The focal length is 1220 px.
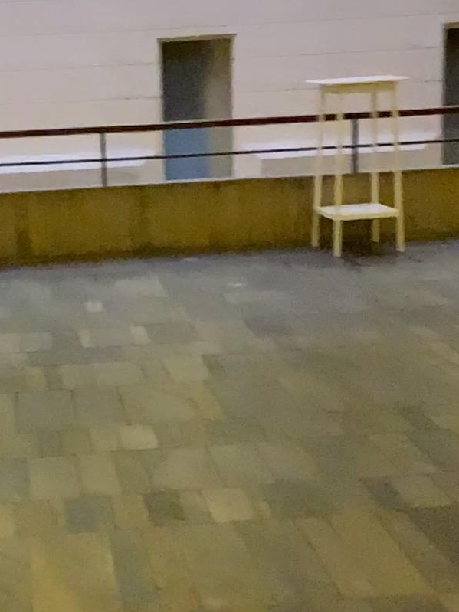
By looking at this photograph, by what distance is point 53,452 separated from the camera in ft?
14.9

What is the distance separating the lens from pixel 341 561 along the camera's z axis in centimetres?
358

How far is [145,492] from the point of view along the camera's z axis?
163 inches

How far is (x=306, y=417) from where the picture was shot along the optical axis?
16.1 ft
